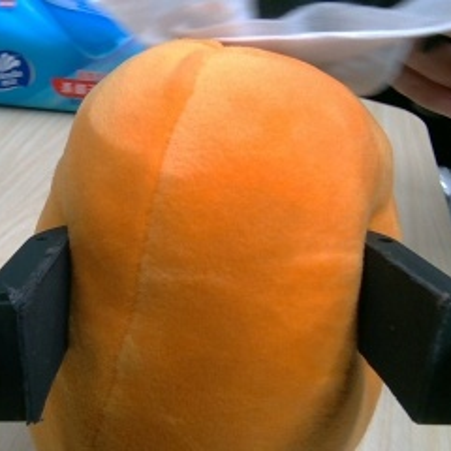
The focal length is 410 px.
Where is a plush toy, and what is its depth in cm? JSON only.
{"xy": [215, 247], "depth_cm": 7.0}
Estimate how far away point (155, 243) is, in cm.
7.1
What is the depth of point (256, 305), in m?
0.070
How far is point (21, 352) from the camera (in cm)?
6.3
